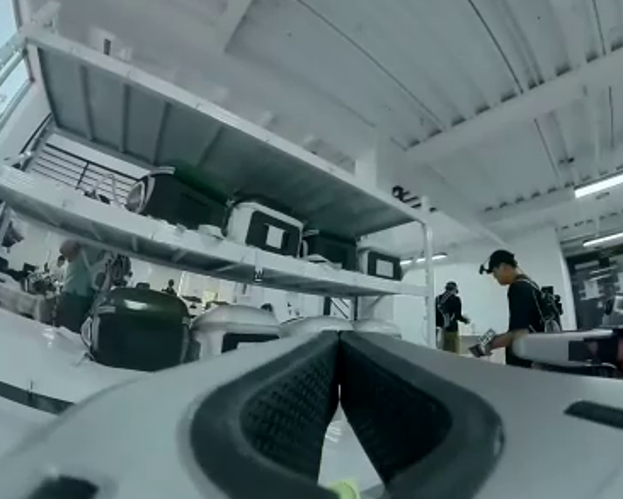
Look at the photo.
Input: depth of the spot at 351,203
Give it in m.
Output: 1.313m
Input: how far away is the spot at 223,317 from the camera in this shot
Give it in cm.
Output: 89.0cm
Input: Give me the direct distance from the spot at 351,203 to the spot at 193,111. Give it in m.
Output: 0.864m
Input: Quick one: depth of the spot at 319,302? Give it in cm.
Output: 412.4cm
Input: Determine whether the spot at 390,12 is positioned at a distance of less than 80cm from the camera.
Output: No
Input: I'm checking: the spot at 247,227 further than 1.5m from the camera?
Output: No
